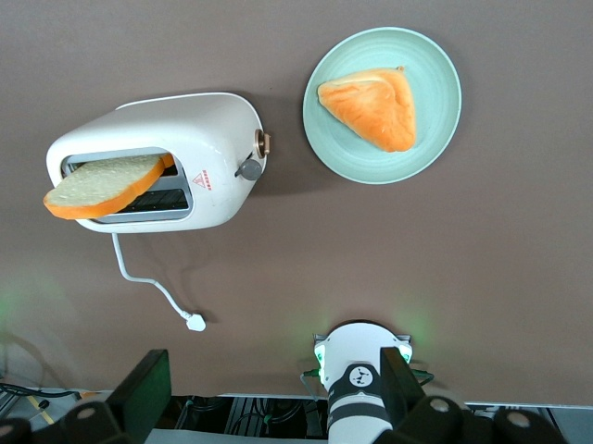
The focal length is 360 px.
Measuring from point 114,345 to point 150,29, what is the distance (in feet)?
2.236

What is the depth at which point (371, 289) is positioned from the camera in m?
0.636

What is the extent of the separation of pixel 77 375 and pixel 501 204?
1026 millimetres

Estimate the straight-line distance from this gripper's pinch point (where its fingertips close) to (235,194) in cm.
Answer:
26.6

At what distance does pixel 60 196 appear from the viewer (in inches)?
14.10

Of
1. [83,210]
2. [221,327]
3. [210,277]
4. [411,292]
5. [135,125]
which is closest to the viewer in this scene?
[83,210]

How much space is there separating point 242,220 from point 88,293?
0.400 m

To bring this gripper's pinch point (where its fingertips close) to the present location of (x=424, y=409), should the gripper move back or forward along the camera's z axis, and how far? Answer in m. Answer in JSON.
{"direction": "back", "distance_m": 0.061}

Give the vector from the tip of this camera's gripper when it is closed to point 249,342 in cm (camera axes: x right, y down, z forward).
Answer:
(-9.7, 20.0, 59.5)

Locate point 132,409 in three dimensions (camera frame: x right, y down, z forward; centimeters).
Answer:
(-5.1, 5.7, 10.8)

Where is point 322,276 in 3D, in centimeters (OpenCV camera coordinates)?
(4.0, 9.5, 63.4)

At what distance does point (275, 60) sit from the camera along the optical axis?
18.21 inches

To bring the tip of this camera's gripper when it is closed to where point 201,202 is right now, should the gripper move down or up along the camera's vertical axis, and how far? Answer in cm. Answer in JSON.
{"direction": "up", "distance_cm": 7.6}

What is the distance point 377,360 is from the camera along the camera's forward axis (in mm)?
620

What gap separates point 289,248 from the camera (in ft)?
2.008

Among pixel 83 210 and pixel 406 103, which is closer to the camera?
pixel 83 210

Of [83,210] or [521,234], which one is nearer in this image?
[83,210]

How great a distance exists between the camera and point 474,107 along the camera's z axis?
459mm

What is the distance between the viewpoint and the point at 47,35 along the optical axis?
483 millimetres

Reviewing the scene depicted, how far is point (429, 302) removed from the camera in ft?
2.079

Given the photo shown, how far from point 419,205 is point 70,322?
779 millimetres

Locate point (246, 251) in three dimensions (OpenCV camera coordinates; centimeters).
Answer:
(-9.6, 5.0, 62.8)

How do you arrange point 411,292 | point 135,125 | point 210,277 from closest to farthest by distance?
point 135,125 < point 411,292 < point 210,277

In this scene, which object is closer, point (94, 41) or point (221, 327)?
point (94, 41)

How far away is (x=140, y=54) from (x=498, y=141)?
0.498m

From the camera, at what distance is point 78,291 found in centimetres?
73.7

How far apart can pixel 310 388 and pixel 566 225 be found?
1.875ft
